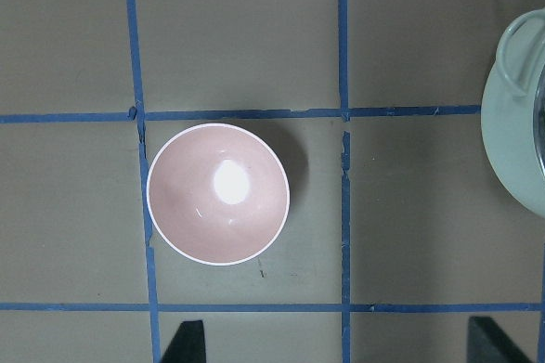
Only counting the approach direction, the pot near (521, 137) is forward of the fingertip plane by 22.7 cm.
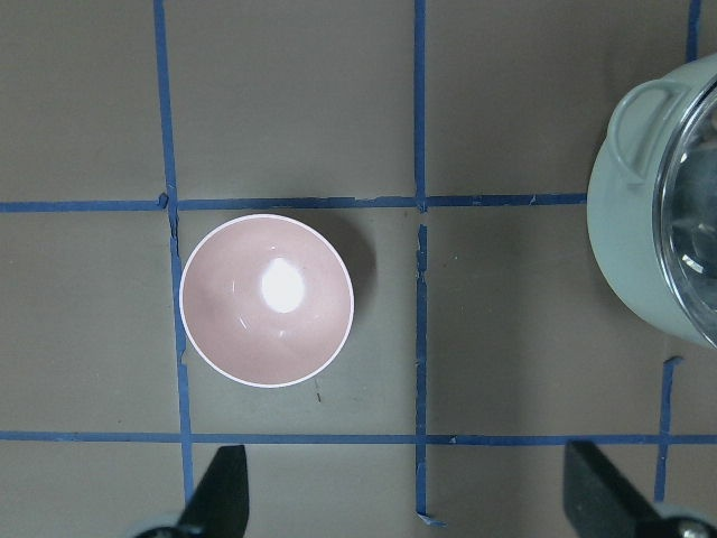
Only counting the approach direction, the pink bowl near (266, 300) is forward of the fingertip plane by 34.0 cm.
